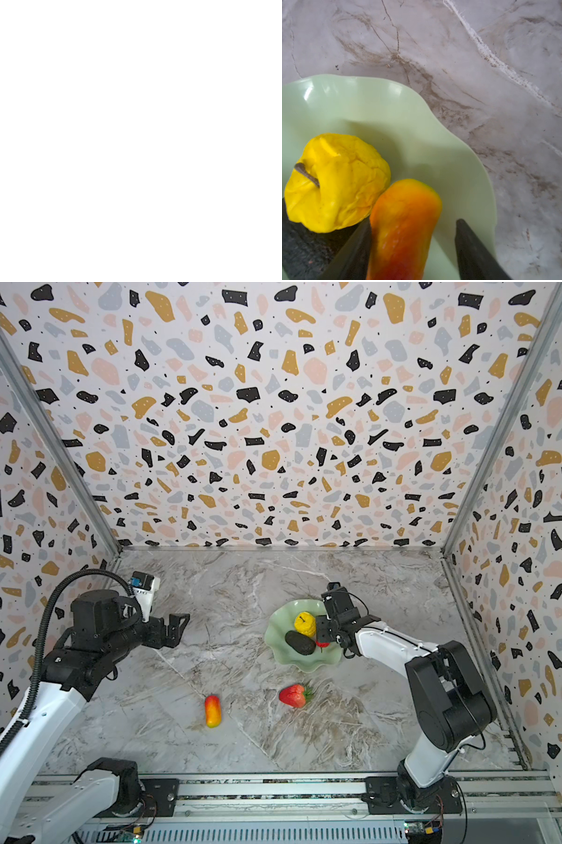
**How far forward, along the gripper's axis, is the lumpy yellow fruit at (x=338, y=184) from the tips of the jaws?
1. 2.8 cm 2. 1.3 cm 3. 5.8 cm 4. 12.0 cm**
2

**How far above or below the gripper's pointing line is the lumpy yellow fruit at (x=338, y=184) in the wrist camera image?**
up by 2.0 cm

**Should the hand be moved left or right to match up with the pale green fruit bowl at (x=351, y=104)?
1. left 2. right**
1

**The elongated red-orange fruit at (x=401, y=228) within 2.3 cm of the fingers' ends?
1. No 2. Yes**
2

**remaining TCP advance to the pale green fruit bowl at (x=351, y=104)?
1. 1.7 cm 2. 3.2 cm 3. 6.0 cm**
3

